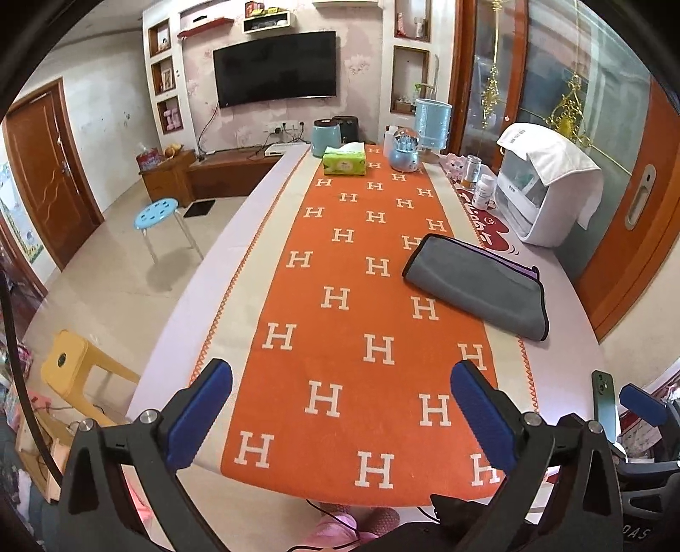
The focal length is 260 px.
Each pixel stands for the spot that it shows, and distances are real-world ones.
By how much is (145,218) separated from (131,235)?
112.5 centimetres

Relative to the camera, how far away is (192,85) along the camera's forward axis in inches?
64.57

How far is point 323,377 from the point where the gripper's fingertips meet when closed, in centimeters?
22.7

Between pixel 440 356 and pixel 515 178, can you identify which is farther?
pixel 515 178

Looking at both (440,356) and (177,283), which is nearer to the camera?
(440,356)

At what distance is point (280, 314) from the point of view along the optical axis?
0.412 meters

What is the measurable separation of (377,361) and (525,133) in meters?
0.690

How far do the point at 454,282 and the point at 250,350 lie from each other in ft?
1.190

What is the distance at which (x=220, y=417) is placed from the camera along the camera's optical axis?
11.47 inches

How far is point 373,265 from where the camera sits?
48.9 centimetres

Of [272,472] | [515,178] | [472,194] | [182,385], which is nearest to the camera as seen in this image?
[272,472]

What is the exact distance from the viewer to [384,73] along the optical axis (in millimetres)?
1533

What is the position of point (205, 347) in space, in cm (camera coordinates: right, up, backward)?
(-20.8, -9.3, -36.5)

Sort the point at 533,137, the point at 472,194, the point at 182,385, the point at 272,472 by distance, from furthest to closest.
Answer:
the point at 472,194, the point at 533,137, the point at 182,385, the point at 272,472

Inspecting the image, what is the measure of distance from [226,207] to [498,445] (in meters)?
2.401

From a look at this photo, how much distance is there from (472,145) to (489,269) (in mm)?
1229

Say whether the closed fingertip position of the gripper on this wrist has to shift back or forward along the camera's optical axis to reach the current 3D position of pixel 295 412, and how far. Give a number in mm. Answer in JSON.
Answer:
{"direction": "forward", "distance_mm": 173}

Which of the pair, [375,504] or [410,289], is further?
[410,289]

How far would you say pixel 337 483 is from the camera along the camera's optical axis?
242 mm

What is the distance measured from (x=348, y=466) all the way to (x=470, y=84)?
6.059 feet

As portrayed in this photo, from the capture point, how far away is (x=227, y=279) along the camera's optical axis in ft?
1.519

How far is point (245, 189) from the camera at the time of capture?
2.142 meters

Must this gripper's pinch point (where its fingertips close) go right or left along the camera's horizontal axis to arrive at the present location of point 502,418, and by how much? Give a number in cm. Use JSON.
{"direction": "right", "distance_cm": 5.4}

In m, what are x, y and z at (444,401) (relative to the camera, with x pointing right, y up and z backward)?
(0.144, -0.154, -0.310)

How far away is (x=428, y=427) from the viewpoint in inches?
11.31

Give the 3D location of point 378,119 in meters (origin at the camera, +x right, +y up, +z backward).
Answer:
(0.344, 1.436, -1.870)

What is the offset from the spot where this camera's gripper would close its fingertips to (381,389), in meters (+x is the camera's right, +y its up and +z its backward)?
(0.057, -0.101, -0.196)
